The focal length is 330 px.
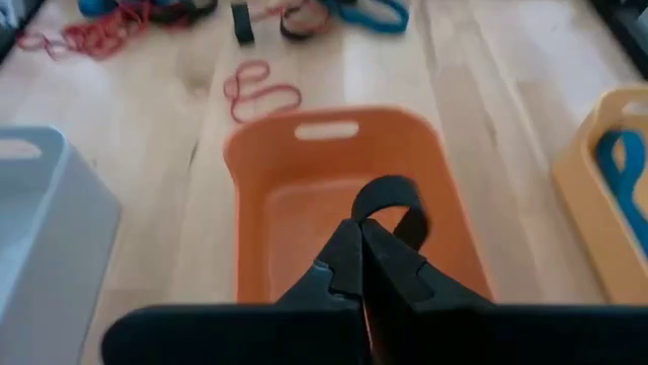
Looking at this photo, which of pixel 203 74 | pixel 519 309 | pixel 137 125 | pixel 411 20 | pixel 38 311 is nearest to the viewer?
pixel 519 309

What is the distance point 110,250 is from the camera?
10.13 inches

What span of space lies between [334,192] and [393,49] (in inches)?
8.08

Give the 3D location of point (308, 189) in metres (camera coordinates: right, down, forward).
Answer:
(-0.013, 0.007, 0.283)

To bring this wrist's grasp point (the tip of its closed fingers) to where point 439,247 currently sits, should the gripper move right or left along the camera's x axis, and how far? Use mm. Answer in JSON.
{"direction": "right", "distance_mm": 68}

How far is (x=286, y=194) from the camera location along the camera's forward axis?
28.0 centimetres

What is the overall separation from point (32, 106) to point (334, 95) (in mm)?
306

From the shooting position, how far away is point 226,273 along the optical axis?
25.1 cm

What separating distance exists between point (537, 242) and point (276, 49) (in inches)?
12.82

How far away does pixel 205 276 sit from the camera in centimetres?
24.9

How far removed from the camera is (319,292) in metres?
0.062

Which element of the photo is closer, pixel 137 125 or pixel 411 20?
pixel 137 125

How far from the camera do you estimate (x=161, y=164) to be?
0.980ft

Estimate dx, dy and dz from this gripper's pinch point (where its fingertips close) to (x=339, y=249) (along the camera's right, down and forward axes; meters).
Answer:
(-0.007, -0.002, -0.029)

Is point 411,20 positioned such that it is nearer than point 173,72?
No

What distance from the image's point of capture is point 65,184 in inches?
7.97

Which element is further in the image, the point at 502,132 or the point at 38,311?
the point at 502,132

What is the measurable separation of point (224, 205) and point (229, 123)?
0.090 metres

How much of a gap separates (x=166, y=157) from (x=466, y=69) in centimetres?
33.0

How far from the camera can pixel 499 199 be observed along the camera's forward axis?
11.31 inches

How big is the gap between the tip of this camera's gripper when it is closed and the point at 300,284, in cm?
4.7

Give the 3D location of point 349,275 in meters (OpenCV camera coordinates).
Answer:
(0.005, 0.019, 0.068)

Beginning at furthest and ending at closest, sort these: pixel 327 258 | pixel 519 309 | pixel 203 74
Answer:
pixel 203 74
pixel 327 258
pixel 519 309

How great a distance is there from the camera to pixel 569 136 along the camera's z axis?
0.323 m

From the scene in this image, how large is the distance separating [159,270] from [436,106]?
29.7 cm

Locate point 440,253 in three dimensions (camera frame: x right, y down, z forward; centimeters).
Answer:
(7.8, 4.8, 21.9)

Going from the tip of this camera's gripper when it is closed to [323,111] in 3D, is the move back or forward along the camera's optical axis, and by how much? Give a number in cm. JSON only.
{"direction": "forward", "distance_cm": 12.1}
